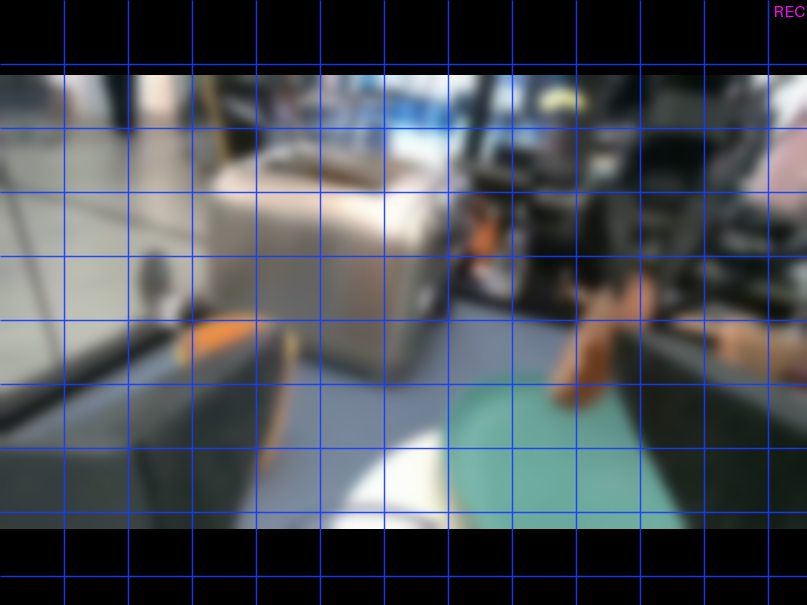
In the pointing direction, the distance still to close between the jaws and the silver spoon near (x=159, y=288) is 0.194 meters.
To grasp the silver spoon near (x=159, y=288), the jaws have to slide left.
